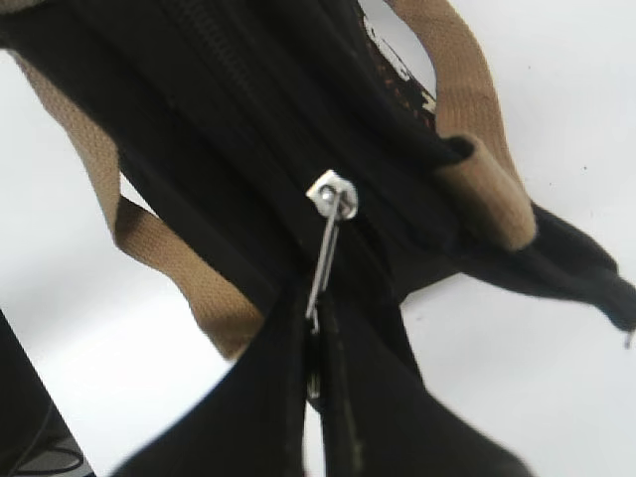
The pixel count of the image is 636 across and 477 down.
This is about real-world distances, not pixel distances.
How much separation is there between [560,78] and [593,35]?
33 mm

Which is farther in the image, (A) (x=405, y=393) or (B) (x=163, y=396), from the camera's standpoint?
(B) (x=163, y=396)

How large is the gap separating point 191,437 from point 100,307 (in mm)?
288

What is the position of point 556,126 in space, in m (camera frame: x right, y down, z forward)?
(0.149, -0.059, 0.310)

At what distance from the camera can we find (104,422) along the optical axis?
0.324 meters

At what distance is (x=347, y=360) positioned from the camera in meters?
0.083

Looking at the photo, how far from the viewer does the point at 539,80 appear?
0.309m

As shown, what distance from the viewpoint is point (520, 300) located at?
1.035 ft

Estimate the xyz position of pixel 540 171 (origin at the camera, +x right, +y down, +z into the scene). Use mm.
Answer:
(139, -31, 312)

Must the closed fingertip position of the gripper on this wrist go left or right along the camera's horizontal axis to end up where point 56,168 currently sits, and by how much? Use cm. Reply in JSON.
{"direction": "left", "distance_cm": 16.8}

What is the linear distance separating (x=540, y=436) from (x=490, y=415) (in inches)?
1.37

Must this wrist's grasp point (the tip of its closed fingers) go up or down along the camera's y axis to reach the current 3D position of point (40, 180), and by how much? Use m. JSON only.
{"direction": "up", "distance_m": 0.051}

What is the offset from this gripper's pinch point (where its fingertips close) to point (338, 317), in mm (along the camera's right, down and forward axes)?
(5, -6, -23)

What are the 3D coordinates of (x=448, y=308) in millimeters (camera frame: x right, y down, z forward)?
(83, 57, 317)

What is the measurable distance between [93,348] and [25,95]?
6.61 inches

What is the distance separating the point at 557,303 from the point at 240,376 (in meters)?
0.290

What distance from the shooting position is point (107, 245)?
318 mm

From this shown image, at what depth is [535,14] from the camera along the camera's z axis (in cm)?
30.6

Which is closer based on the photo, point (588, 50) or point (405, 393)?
point (405, 393)

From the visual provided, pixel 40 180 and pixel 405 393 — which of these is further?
pixel 40 180

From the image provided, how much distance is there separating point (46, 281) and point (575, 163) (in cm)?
34.8

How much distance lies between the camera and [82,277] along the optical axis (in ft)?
1.045

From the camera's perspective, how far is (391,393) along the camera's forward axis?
7.4 centimetres

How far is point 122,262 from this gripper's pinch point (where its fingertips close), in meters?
0.234

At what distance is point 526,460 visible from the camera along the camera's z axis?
1.049ft
